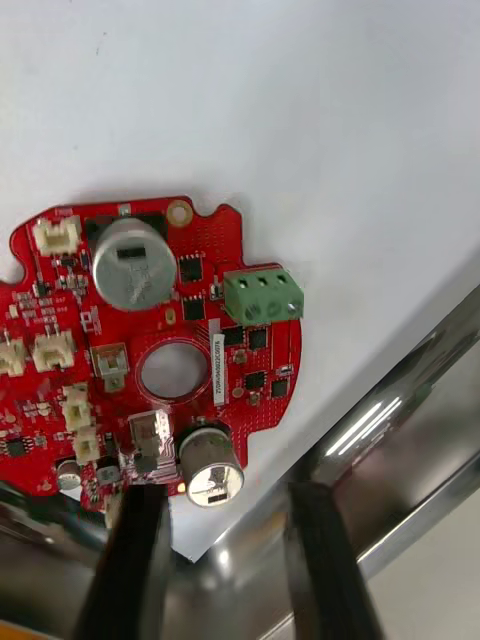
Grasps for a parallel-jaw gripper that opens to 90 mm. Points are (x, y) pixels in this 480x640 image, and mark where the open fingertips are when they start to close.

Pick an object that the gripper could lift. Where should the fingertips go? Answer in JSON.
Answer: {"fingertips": [[123, 488], [278, 416]]}

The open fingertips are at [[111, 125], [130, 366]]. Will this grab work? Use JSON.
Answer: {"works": true}

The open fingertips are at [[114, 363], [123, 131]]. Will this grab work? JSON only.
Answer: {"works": true}

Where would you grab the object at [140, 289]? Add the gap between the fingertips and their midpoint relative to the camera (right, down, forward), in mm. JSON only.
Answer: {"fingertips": [[42, 277], [212, 239]], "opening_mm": 38, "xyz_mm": [-22, -12, 88]}

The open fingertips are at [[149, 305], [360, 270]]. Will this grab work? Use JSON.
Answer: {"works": false, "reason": "blocked"}

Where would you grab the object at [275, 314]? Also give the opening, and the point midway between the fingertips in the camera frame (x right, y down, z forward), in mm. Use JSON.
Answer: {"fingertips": [[255, 346], [256, 226]], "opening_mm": 32, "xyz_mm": [6, -5, 100]}

